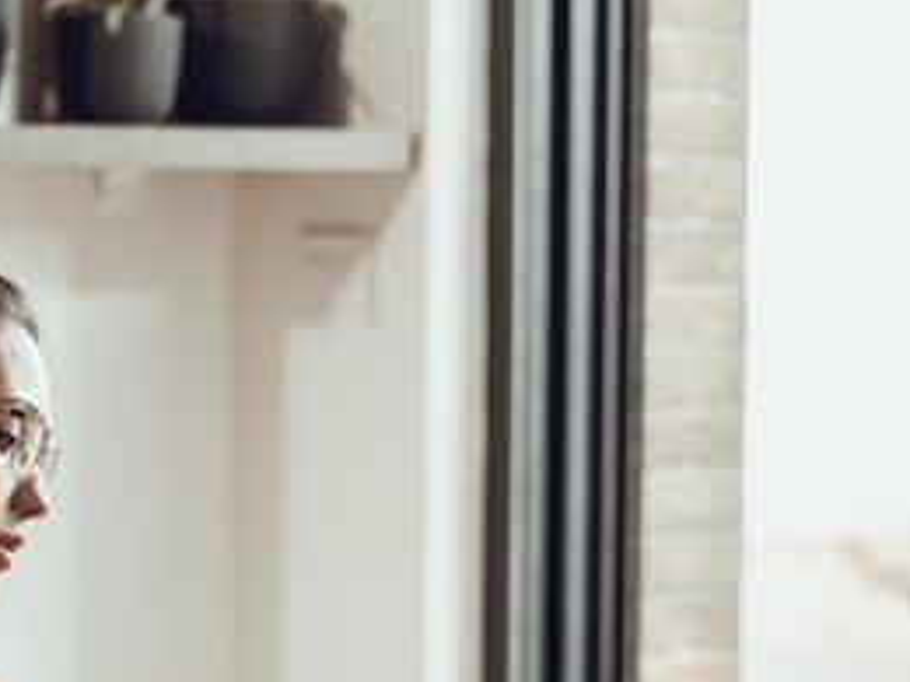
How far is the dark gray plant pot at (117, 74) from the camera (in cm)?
294.2
